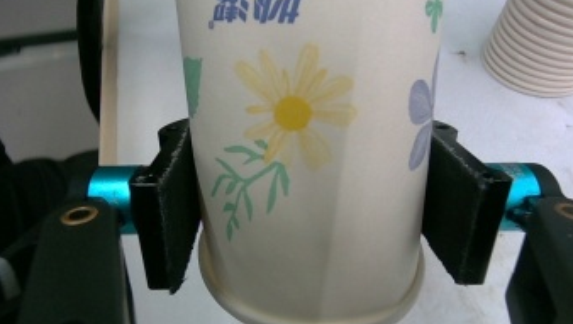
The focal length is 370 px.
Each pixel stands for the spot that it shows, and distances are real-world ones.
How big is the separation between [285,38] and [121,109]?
0.222 meters

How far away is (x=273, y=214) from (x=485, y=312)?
5.84 inches

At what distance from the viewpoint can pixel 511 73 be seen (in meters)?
0.259

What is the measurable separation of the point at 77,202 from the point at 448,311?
16.9cm

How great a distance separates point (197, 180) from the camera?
92 mm

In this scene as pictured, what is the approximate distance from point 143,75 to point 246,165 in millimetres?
232

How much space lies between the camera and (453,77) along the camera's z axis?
27.1 centimetres

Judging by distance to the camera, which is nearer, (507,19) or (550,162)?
(550,162)

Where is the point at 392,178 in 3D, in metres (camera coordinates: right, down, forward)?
(0.022, 0.004, 0.079)

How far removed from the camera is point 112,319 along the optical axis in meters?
0.049

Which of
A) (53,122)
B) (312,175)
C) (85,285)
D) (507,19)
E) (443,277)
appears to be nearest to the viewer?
(85,285)

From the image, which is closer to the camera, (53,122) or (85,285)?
(85,285)

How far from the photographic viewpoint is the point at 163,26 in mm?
313

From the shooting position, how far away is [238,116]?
0.074 m

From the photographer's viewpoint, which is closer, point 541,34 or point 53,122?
point 541,34

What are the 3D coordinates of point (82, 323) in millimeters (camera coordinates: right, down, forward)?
(-28, 22, 48)

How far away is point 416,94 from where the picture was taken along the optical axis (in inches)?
3.00

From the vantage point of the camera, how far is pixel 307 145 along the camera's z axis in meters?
0.074

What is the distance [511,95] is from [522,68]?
19mm

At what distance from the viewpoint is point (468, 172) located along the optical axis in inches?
3.12

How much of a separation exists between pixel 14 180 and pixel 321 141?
36.8 cm

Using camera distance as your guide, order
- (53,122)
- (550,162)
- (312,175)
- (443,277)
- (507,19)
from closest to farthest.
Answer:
(312,175)
(443,277)
(550,162)
(507,19)
(53,122)

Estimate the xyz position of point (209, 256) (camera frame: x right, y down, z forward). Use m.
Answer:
(-0.020, 0.024, 0.094)
